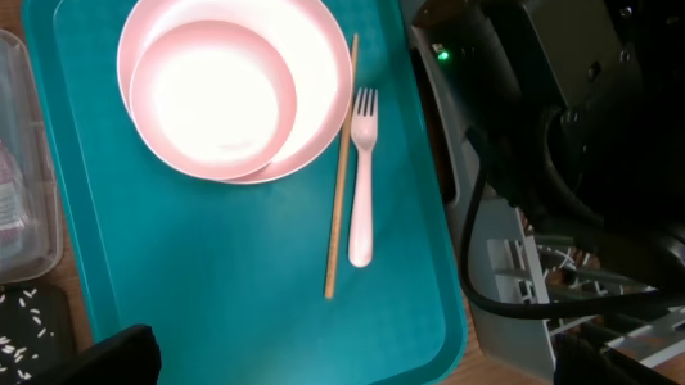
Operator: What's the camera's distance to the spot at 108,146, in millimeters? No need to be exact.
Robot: 340 mm
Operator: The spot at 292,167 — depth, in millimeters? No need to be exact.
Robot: 351 mm
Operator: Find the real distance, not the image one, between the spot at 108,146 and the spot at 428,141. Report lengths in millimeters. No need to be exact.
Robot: 272 mm
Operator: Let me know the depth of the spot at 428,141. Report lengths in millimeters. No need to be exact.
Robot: 388 mm
